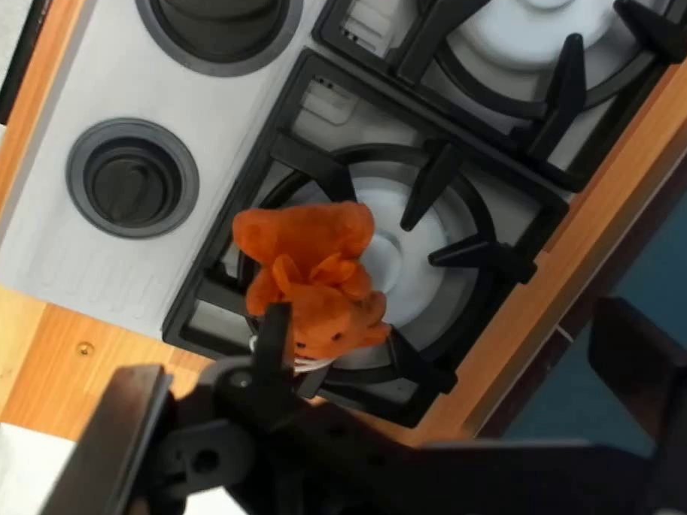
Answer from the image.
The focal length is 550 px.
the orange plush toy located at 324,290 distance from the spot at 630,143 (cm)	17
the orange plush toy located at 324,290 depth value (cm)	19
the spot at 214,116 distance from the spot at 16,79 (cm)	11
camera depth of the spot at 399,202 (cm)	22
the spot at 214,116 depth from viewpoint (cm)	21
